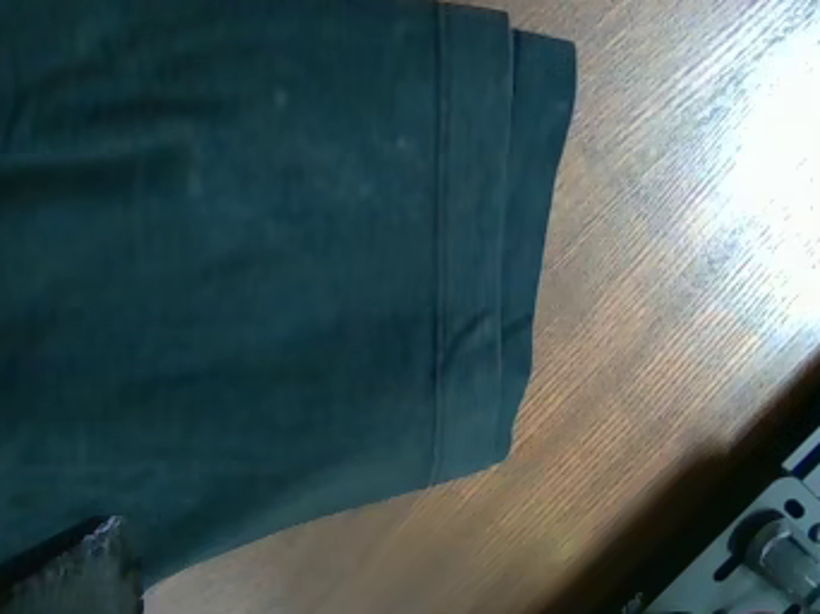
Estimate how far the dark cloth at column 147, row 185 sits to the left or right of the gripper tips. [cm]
11.9cm left, approximately.
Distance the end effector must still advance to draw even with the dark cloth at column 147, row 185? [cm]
17.5cm ahead.
